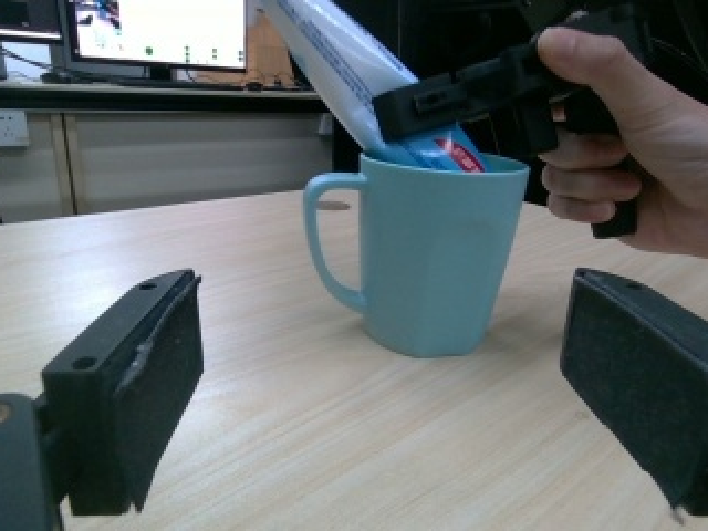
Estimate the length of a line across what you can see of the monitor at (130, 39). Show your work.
Physical span ~ 57.5 cm
Opposite edges: (69, 39), (244, 39)
Span in the image = 244 - 69 = 175 px
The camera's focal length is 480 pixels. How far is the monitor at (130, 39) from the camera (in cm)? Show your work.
Distance = focal length * physical span / span in the image = 480 * 57.5 / 175 = 157.7 cm
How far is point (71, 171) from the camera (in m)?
1.32
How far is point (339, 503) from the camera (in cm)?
16.5
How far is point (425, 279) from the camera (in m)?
0.24
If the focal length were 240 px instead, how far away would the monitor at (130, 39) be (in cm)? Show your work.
Distance = focal length * physical span / span in the image = 240 * 57.5 / 175 = 78.9 cm
